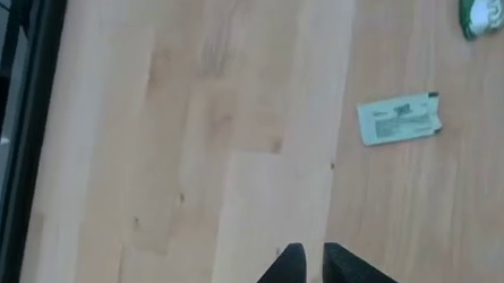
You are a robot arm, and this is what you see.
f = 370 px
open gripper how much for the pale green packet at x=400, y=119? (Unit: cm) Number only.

3.5

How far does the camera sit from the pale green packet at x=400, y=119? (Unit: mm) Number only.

292

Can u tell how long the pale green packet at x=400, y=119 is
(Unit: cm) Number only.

6.1

